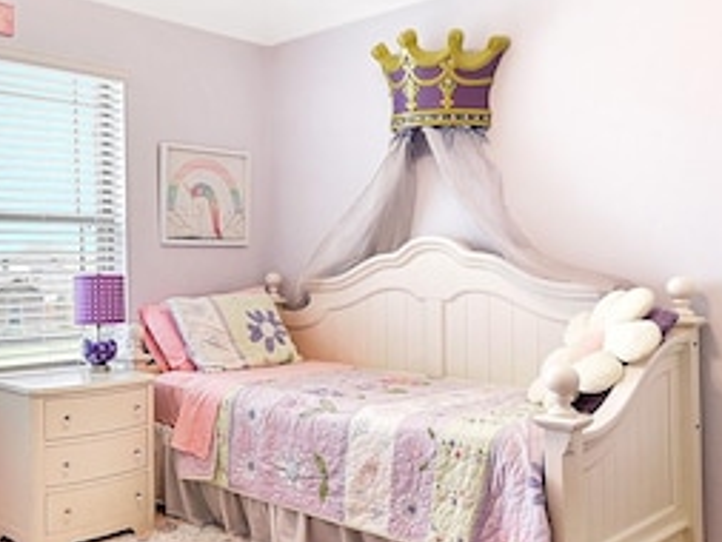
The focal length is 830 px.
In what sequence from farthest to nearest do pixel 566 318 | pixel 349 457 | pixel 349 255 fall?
1. pixel 349 255
2. pixel 566 318
3. pixel 349 457

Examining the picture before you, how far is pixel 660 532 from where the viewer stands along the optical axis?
3046 millimetres

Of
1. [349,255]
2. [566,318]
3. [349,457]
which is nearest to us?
[349,457]

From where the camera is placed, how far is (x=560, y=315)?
134 inches

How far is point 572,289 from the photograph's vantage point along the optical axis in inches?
133

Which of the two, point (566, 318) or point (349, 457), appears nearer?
point (349, 457)

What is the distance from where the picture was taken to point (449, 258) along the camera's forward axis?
3700 millimetres

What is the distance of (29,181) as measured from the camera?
10.9 feet

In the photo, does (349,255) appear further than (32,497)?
Yes

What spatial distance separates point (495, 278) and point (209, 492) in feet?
4.78

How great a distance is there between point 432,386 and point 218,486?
0.94 m

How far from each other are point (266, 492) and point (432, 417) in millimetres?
720

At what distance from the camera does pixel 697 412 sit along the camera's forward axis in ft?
10.6

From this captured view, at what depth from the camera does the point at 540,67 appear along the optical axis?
11.8 ft

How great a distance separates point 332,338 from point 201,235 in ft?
2.68

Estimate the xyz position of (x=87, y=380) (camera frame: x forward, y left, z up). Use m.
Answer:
(3.13, 1.08, -0.43)

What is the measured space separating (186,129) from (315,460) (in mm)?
1865

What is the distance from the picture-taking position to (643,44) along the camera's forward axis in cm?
336

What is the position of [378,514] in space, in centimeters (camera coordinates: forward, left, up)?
(277, -3, -78)

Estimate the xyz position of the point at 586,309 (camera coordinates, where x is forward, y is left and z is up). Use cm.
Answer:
(335, -80, -13)

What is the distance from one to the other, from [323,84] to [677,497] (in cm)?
239

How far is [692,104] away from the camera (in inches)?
129

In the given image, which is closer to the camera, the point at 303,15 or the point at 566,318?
the point at 566,318
